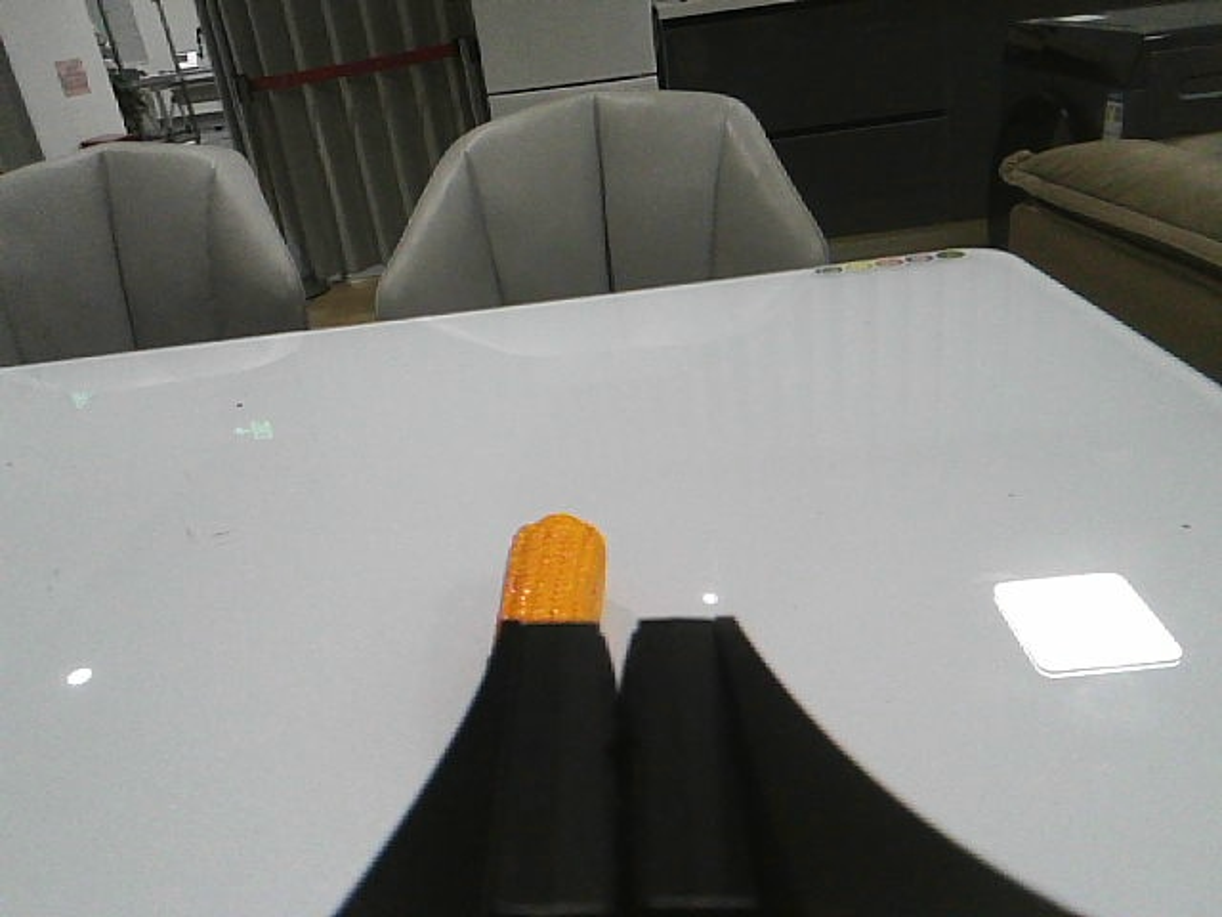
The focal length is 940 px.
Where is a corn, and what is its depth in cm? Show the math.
Position in the image: (558, 554)
Edge pixels: (506, 569), (604, 569)
Apparent span = 604 - 506 = 98 px
True span ≈ 4.3 cm
Distance = focal length · true span / apparent span = 940 · 4.3 / 98 = 41.2 cm
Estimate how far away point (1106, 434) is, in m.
0.535
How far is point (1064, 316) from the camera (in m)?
0.709
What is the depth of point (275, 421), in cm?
71.2
